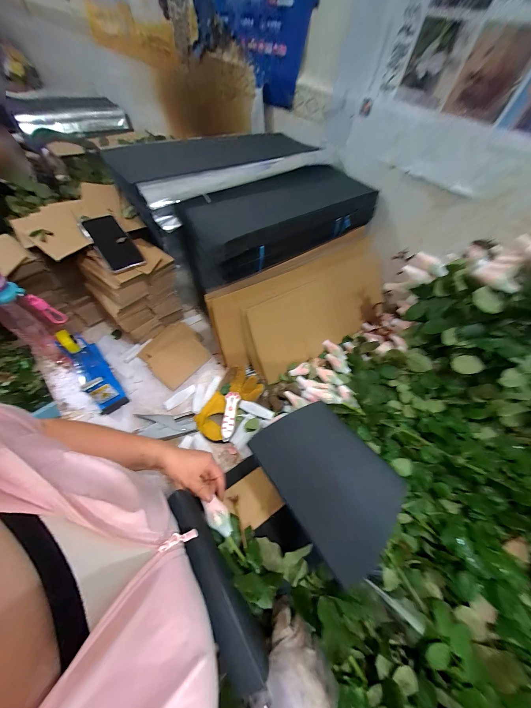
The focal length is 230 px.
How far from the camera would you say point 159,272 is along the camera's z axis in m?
0.556

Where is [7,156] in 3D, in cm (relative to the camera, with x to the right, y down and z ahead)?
(-88.8, -68.0, 78.1)

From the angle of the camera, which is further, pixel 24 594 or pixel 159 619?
pixel 159 619

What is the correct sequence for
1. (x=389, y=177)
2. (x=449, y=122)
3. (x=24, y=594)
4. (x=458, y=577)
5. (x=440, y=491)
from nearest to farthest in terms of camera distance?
1. (x=24, y=594)
2. (x=458, y=577)
3. (x=440, y=491)
4. (x=449, y=122)
5. (x=389, y=177)

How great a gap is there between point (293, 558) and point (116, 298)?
621mm

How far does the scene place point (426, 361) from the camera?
0.590 meters

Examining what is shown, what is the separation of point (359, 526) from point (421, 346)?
18.52 inches

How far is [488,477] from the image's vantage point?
1.520ft

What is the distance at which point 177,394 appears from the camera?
585 millimetres

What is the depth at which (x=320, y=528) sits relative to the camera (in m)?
0.306

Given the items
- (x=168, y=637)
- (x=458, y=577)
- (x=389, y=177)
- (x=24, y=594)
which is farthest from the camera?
(x=389, y=177)

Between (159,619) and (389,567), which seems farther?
(389,567)

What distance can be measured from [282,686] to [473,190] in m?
0.972

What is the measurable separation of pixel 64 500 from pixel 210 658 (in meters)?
0.190

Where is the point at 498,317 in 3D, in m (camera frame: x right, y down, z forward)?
(0.498, -0.077, 0.484)

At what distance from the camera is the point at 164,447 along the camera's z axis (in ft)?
1.296

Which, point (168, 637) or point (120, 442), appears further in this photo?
point (120, 442)

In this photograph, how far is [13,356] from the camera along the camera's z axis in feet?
4.842

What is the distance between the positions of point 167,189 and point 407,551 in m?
0.837

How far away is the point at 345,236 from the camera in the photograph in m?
0.713

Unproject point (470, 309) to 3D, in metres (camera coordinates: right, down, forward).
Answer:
(0.470, -0.103, 0.521)

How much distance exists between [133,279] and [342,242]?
0.604m

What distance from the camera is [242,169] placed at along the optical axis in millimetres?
574
